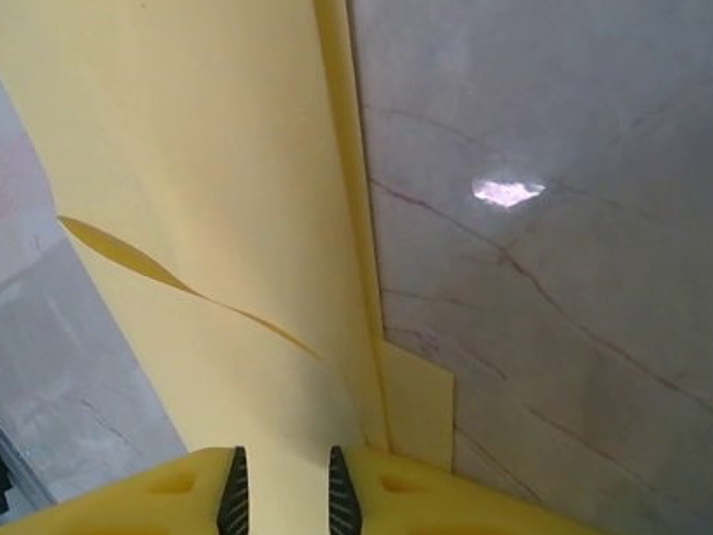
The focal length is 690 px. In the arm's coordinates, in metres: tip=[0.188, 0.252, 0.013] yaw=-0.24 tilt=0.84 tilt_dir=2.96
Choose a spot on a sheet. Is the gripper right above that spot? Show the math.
Sheet: pixel (165, 63)
Spot straight below the gripper: (321, 457)
Offset right in the image ≈ -0.027 m
Offset up in the image ≈ 0.051 m
Image right, in the arm's axes = (cos(yaw), sin(yaw)) = (cos(-0.24), sin(-0.24)) = (0.971, -0.238)
Image up, in the arm's axes = (-sin(yaw), cos(yaw)) = (0.238, 0.971)
Move = offset right · image right + offset up · image up = -0.027 · (0.971, -0.238) + 0.051 · (0.238, 0.971) = (-0.014, 0.056) m
Target = tip + move = (0.188, 0.252) + (-0.014, 0.056) = (0.174, 0.308) m
Length of the move = √((-0.014)² + 0.056²) = 0.058 m
Lined up (within 0.02 m)? 0.058 ≥ 0.02, so no
